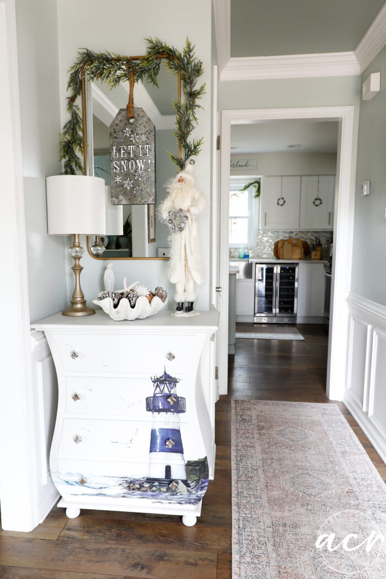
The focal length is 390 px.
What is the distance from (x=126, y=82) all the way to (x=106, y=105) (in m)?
0.16

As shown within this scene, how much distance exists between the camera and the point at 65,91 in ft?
6.86

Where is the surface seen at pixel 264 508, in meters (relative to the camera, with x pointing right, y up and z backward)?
(0.35, -1.08, -1.94)

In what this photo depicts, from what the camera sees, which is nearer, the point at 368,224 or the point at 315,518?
the point at 315,518

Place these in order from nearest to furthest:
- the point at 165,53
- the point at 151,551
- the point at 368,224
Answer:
the point at 151,551 → the point at 165,53 → the point at 368,224

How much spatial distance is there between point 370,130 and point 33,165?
7.53ft

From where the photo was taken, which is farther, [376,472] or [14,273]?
[376,472]

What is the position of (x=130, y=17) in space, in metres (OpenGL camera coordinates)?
(-0.32, 1.41, -2.03)

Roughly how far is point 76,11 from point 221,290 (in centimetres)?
215

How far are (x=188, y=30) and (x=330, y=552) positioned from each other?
99.3 inches

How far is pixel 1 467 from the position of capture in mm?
1794

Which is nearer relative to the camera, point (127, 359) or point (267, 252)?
point (127, 359)

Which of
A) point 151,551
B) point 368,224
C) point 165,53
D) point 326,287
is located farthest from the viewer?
point 326,287

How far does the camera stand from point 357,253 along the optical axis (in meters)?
3.04

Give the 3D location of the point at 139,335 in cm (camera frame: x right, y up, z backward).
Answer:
(-24, -21, -177)

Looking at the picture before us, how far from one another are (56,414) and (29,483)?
1.11 feet

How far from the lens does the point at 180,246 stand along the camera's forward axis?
77.4 inches

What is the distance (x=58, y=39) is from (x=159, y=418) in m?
2.00

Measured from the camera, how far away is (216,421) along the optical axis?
2.91 m

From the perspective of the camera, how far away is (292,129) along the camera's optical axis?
5.11 metres

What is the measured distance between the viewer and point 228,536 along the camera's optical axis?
175 centimetres

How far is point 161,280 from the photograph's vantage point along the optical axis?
7.22 feet

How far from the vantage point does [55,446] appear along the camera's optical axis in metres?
1.84
